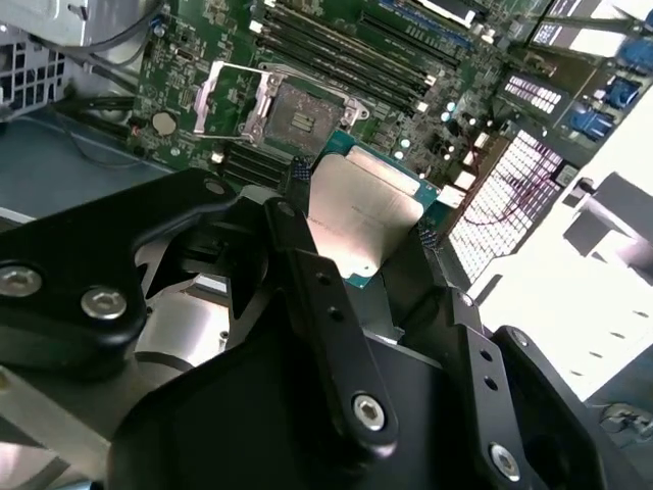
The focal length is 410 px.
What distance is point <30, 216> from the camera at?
248 mm
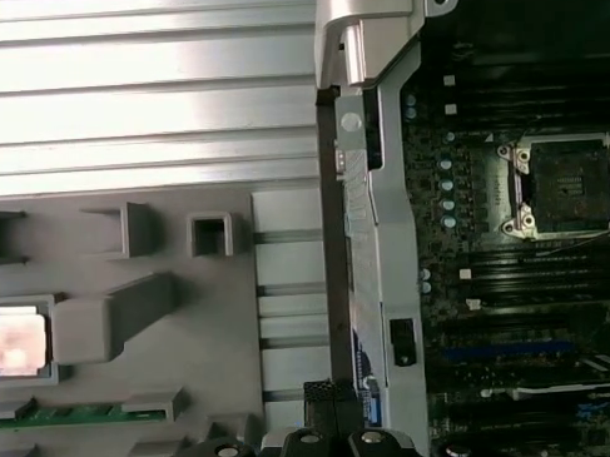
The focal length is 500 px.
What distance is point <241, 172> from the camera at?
377 mm
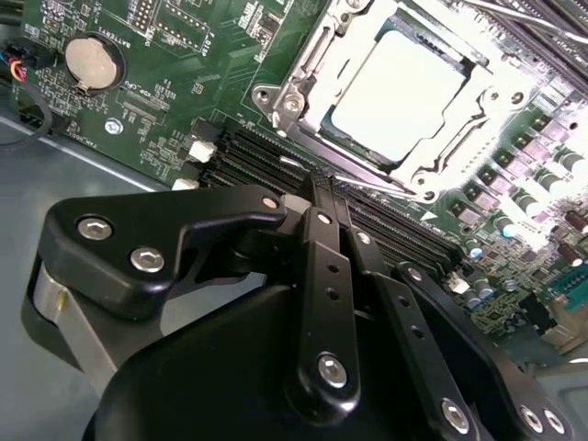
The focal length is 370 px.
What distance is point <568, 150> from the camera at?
167 mm
